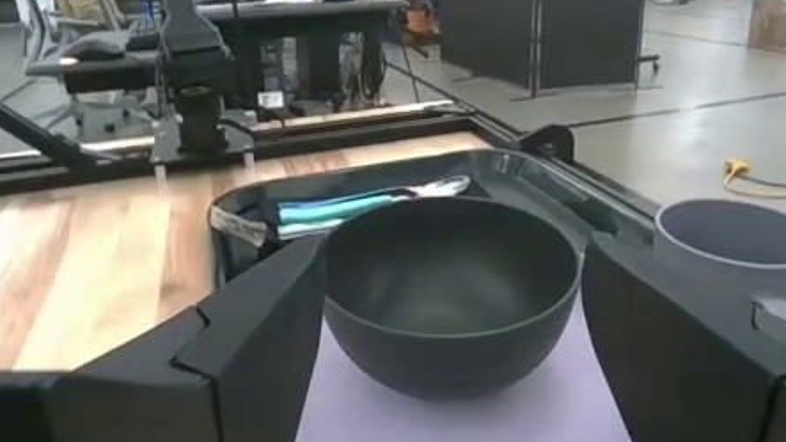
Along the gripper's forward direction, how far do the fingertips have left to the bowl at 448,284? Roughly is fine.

0.23 metres

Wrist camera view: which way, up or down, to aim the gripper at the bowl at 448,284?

Down

